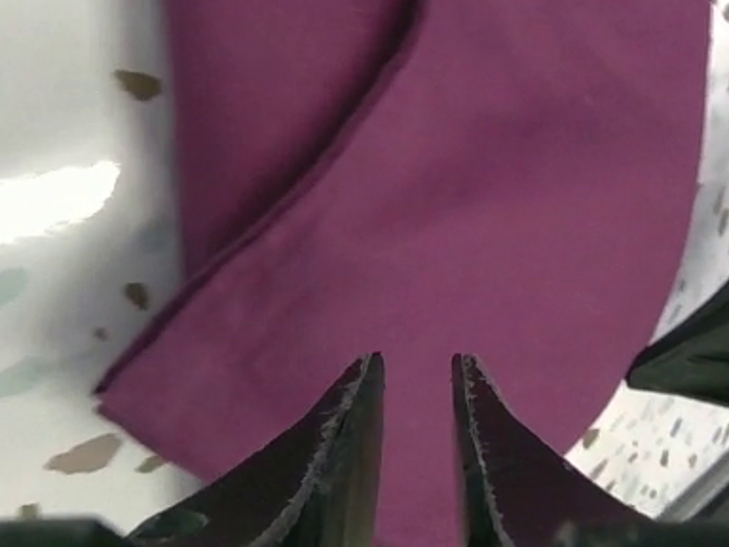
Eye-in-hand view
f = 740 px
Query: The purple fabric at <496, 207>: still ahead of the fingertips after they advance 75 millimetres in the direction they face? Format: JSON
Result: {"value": true}
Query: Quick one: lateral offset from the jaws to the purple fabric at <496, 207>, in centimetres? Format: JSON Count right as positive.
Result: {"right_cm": 2.1}
